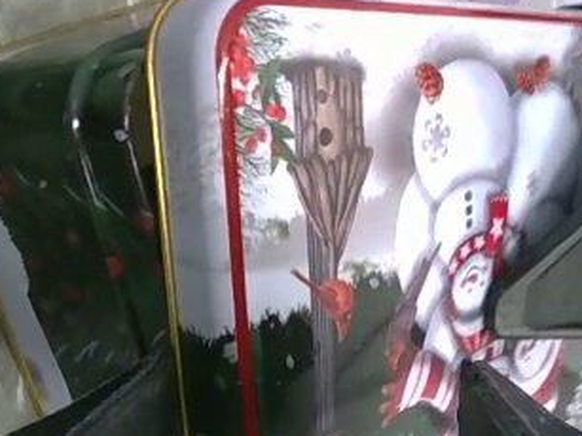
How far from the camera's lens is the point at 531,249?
0.627ft

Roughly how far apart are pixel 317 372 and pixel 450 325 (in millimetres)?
44

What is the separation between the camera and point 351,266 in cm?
15.3

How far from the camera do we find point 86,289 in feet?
0.510

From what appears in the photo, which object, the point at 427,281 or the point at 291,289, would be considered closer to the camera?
the point at 291,289

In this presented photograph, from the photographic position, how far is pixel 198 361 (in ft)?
0.451

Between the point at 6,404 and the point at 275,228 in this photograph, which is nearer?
the point at 275,228

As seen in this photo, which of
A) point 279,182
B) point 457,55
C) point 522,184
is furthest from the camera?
point 522,184

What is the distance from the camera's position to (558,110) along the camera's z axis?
0.642 feet

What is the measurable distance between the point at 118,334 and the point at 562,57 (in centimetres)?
13.2

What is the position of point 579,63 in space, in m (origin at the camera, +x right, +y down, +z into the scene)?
(0.079, -0.042, 0.202)

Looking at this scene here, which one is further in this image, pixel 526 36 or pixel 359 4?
pixel 526 36

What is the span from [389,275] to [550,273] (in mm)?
52

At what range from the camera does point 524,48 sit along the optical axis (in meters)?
0.182

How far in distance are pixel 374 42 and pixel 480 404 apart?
0.074m

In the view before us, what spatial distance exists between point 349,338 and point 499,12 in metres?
0.084

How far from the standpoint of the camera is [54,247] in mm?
156

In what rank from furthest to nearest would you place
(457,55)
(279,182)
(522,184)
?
1. (522,184)
2. (457,55)
3. (279,182)

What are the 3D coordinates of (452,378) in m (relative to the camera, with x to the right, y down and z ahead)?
(0.040, 0.040, 0.181)

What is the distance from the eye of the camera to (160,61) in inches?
4.93

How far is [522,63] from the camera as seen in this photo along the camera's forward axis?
0.599 feet

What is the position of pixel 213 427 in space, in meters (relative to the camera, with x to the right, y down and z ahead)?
(-0.015, 0.040, 0.140)

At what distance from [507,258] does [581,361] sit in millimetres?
68
